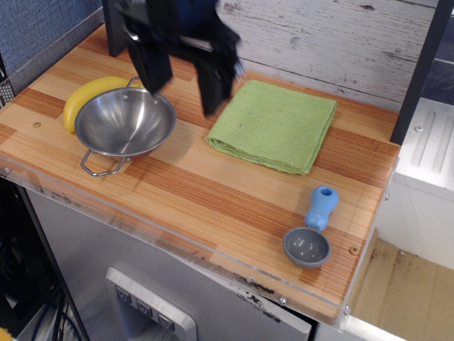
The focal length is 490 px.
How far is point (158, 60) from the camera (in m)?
0.370
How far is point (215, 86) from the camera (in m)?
0.322
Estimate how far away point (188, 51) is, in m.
0.331
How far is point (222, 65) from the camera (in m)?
0.316
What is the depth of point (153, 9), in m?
0.313
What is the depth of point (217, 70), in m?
0.315
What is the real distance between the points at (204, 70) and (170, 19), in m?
0.039
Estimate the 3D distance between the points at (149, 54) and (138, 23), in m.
0.023
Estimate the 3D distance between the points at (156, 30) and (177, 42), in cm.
2.2
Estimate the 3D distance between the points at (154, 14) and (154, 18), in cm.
0.3
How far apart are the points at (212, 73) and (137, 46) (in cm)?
6.6
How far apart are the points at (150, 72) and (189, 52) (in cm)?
5.0
